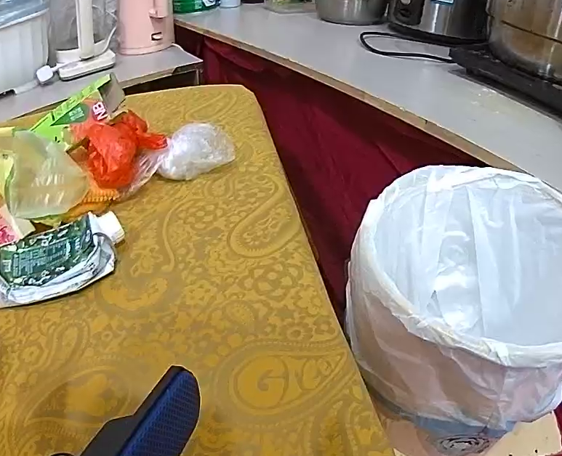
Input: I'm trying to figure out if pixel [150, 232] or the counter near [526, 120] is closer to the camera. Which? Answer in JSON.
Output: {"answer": "pixel [150, 232]"}
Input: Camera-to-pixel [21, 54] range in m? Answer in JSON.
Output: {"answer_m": 0.803}
